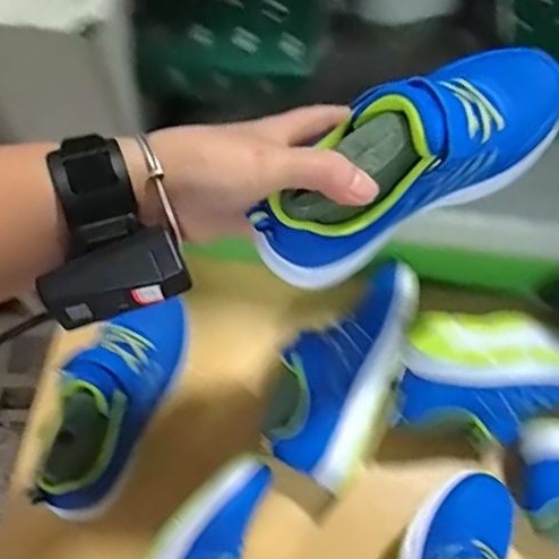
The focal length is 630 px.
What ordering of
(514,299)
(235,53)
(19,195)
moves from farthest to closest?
(514,299), (235,53), (19,195)

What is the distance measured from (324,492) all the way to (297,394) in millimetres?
97

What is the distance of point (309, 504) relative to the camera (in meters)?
0.575

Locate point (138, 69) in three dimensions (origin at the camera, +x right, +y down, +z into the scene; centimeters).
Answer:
(-11.0, -16.4, 49.8)

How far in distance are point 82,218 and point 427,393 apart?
0.328m

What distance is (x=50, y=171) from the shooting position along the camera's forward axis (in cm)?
31.6

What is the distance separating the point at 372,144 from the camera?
0.336m

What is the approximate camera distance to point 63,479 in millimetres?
505

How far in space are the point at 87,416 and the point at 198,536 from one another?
5.08 inches

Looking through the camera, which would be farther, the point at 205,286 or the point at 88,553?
the point at 205,286

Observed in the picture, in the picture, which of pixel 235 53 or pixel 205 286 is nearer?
pixel 235 53

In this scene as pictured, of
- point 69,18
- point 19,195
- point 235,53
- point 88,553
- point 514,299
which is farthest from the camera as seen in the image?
point 514,299

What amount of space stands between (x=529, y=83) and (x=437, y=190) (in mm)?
92

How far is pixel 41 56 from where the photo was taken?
0.449 metres

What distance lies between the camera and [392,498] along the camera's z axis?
22.40 inches

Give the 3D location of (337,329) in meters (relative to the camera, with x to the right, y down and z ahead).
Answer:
(0.055, 0.048, 0.595)

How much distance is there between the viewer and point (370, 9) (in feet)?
1.886

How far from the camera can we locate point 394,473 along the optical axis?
0.579 meters

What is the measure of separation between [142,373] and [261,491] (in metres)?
0.145

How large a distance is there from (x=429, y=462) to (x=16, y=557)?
1.220 ft

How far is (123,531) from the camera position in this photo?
567 millimetres

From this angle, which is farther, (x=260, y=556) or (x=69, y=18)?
(x=260, y=556)

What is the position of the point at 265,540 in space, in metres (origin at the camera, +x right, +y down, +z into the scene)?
(-0.013, 0.235, 0.568)
